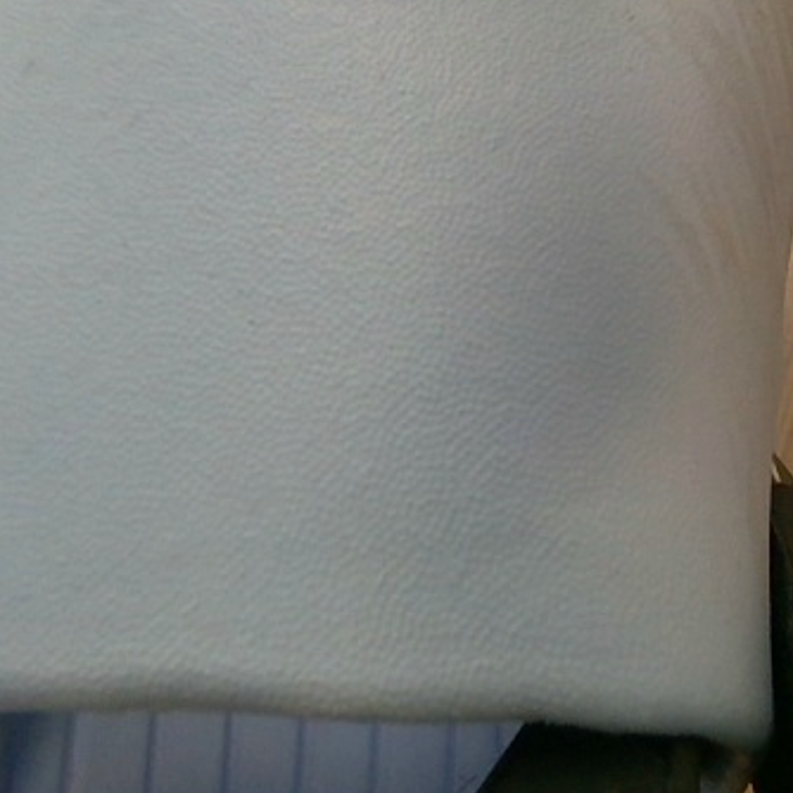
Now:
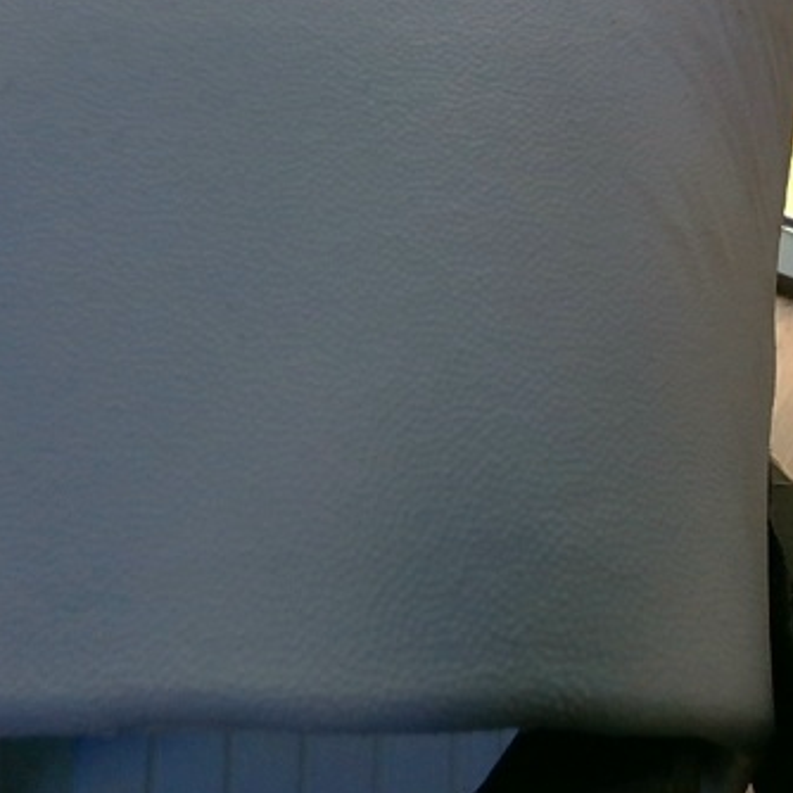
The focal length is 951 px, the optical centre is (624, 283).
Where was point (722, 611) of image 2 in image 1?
on the gripper
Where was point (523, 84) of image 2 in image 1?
moved
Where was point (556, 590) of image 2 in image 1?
moved
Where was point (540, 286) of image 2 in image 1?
moved
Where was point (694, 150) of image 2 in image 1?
moved
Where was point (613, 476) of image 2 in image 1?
moved
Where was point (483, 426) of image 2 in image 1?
moved
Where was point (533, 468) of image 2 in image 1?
moved
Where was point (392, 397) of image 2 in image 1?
moved
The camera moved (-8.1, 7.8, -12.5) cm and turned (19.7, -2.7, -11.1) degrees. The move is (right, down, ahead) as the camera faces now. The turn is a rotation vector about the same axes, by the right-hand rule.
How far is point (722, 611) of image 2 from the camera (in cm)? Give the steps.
Same point in image 1: it moves with the camera, so can't triangulate
Estimated depth ≈ 6.7 cm
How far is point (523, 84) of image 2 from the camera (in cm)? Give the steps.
Same point in image 1: it moved, so can't triangulate
Estimated depth ≈ 6.5 cm
